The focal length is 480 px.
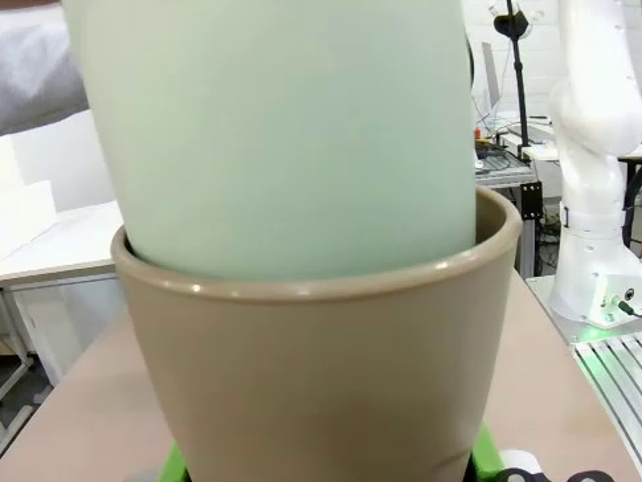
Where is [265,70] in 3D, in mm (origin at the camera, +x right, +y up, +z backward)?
(-7, 22, -59)

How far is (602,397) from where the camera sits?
56.4cm

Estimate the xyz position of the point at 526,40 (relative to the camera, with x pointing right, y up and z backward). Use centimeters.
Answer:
(149.2, 145.7, -305.2)

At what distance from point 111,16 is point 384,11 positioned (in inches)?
1.48

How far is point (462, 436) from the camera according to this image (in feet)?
0.29

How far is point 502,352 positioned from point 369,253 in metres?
0.47

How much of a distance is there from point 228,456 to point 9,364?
2.92 metres

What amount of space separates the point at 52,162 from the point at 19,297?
25.04 inches

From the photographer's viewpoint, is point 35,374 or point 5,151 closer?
point 5,151

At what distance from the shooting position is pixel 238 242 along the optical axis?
6.9 cm

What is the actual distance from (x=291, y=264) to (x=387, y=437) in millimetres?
34

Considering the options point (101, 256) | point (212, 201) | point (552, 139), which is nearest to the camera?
point (212, 201)

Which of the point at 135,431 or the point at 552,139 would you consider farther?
the point at 552,139

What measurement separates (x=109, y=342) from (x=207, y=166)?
0.63 metres

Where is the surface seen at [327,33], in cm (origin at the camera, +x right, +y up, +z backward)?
(0.1, 2.7, -5.8)

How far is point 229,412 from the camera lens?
0.244 feet

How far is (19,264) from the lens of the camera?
1.07 m

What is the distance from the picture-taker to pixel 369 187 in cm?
6.7

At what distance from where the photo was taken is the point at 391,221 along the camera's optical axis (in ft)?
0.23

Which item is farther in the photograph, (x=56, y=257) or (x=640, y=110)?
(x=56, y=257)

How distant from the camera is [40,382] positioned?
85.21 inches

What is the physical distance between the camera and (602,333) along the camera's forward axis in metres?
0.69

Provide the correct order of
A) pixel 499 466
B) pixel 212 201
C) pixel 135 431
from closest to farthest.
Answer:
pixel 212 201
pixel 499 466
pixel 135 431
